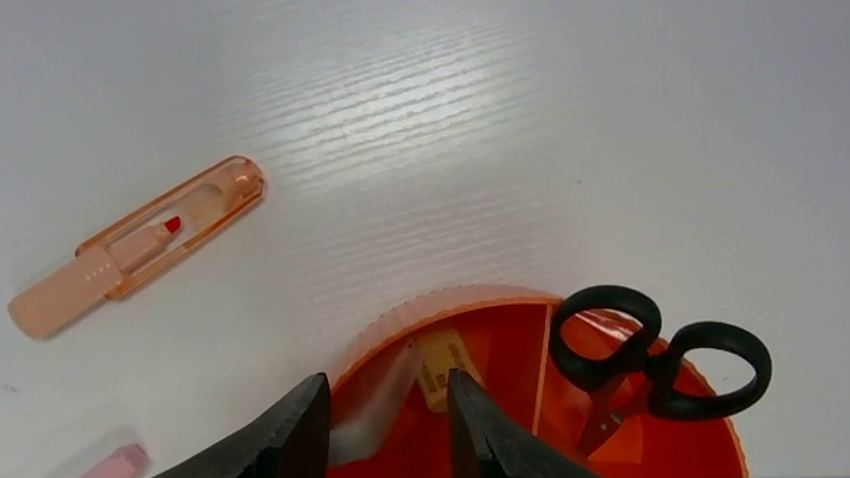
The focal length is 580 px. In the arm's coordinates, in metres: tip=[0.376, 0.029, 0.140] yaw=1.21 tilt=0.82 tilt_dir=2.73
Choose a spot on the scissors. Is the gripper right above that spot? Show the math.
Scissors: pixel (598, 376)
Spot straight below the gripper: (386, 371)
Gap right in the picture ≈ 0.060 m
Gap up in the picture ≈ -0.001 m
Picture right, in the arm's axes = (cos(yaw), sin(yaw)) = (cos(1.21), sin(1.21)) = (0.353, 0.936)
Picture up, in the arm's axes = (-sin(yaw), cos(yaw)) = (-0.936, 0.353)
Move = gap right × picture right + gap up × picture up = 0.060 × (0.353, 0.936) + (-0.001) × (-0.936, 0.353) = (0.022, 0.056) m
Target = tip + move = (0.376, 0.029) + (0.022, 0.056) = (0.398, 0.085) m
Length of the move = √(0.022² + 0.056²) = 0.060 m
Lined up (within 0.02 m)? 0.060 ≥ 0.02, so no
